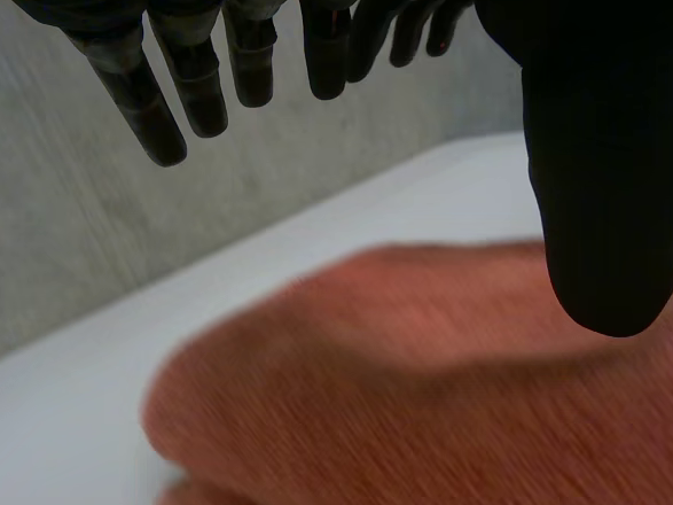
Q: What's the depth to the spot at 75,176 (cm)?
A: Roughly 55.3 cm.
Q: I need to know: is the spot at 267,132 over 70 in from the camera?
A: Nope.
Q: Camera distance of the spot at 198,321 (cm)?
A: Around 43.7 cm.
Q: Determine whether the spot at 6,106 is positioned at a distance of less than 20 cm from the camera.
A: Nope.
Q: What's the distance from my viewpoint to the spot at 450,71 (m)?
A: Roughly 0.854 m.
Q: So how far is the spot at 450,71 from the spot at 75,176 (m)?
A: Estimated: 0.663 m.
